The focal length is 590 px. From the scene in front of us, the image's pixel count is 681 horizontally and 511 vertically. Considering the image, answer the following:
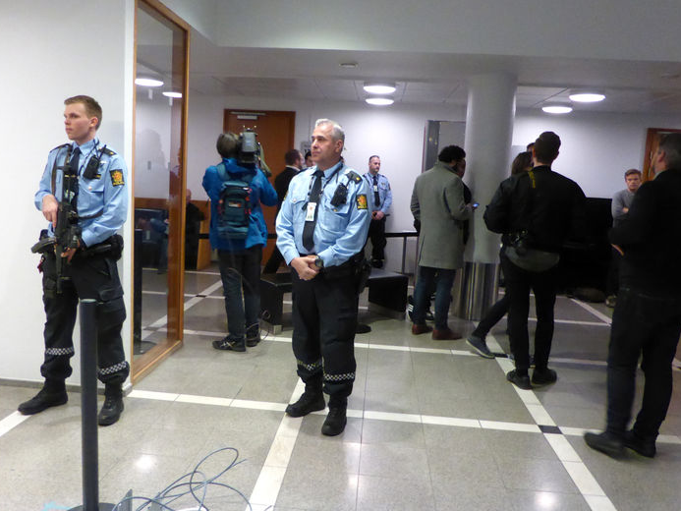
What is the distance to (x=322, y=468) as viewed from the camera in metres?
2.66

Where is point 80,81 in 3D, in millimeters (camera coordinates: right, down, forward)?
(-1426, -955, 3182)

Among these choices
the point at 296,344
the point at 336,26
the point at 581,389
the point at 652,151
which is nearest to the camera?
the point at 296,344

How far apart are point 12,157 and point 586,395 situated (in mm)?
3776

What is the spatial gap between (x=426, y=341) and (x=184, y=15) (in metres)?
3.11

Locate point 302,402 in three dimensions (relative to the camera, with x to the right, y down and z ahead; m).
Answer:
(-0.21, 0.81, 3.23)

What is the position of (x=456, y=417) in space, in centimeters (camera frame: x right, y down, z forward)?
(66, 92, 335)

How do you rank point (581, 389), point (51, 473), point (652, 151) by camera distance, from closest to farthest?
point (51, 473) → point (581, 389) → point (652, 151)

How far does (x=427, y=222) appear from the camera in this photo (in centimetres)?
497

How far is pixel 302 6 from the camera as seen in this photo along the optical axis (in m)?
4.84

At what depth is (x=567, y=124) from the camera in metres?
8.62

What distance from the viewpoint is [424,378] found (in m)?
3.99

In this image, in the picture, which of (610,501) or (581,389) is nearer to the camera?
(610,501)

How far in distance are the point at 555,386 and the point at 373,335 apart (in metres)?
1.58

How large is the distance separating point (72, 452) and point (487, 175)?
431 centimetres

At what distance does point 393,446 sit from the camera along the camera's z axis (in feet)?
9.62

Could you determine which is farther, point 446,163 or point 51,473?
point 446,163

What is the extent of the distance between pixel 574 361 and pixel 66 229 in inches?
147

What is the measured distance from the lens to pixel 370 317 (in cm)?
567

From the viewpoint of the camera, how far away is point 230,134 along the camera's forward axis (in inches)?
164

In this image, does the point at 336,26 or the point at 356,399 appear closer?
the point at 356,399

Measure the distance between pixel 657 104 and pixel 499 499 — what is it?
686cm

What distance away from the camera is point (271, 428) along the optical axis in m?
3.05
